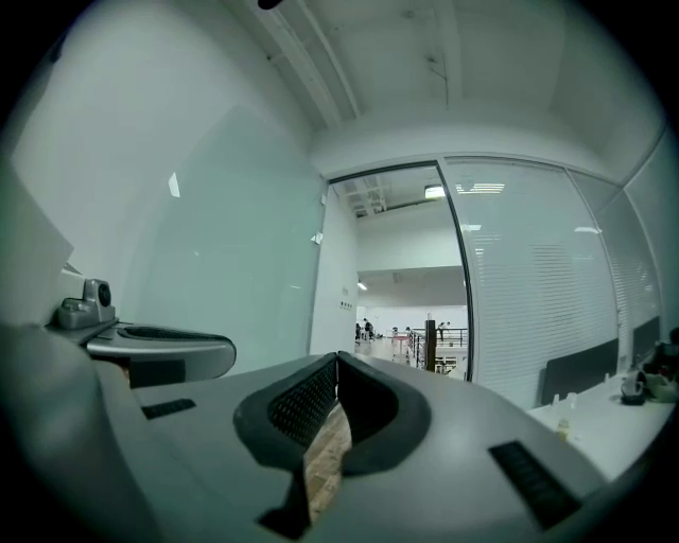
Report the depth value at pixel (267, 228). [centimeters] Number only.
107.5
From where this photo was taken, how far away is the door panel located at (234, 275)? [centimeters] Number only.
83.0
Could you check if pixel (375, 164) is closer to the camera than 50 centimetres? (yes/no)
No.
